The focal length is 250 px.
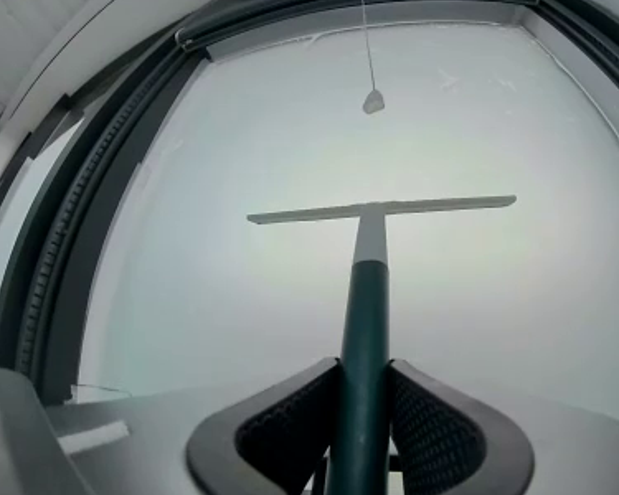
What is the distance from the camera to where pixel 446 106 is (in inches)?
10.12

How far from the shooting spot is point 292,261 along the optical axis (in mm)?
234

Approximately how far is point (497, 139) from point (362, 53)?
296mm

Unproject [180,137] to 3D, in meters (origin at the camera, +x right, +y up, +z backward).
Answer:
(-0.230, 0.186, -0.411)

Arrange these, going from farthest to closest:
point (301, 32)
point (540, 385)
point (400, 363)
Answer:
point (301, 32) > point (540, 385) > point (400, 363)

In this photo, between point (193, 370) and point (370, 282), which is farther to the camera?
point (193, 370)

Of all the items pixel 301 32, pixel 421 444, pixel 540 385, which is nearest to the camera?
pixel 421 444

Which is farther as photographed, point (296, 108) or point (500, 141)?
point (296, 108)

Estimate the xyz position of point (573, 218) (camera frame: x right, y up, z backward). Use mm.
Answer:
(246, 29, -153)

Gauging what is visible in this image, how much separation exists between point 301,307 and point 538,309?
199mm

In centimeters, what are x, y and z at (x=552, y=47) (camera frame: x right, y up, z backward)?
(40.5, 37.3, -23.5)

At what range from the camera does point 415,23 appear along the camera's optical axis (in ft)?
1.241

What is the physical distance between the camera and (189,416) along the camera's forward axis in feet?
0.641

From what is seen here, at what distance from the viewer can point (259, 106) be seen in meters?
0.373

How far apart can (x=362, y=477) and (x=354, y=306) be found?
2.81 inches

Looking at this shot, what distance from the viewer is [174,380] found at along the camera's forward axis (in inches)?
8.88

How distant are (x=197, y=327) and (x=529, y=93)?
19.77 inches

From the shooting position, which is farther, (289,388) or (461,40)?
(461,40)

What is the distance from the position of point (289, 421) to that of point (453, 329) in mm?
147

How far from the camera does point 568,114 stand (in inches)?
7.62

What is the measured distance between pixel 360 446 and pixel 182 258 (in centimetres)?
27.1

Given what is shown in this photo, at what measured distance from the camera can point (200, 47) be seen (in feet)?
1.572

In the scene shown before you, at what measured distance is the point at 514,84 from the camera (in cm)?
24.0
